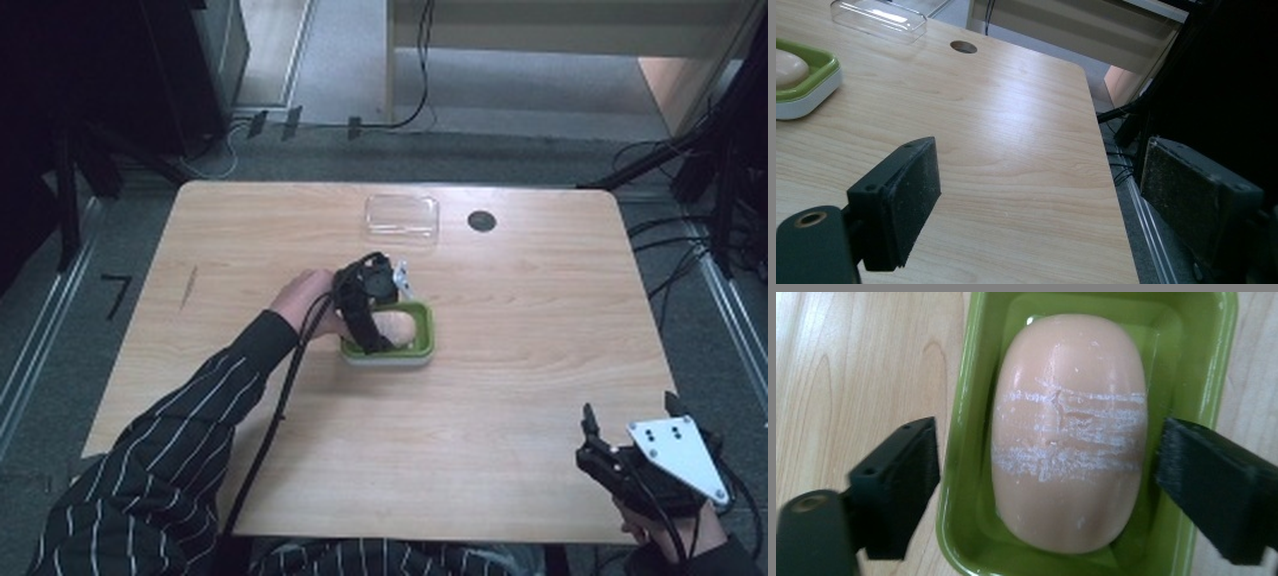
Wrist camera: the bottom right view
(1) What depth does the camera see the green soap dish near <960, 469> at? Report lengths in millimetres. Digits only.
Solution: 110
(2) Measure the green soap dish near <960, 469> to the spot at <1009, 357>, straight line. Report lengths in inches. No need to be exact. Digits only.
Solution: 2
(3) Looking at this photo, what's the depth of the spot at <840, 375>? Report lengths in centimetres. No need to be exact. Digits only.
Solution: 15
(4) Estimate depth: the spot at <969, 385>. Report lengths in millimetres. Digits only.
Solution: 105
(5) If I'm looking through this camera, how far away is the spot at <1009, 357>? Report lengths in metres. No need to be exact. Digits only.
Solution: 0.11
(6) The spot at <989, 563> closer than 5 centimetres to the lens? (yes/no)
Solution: No.
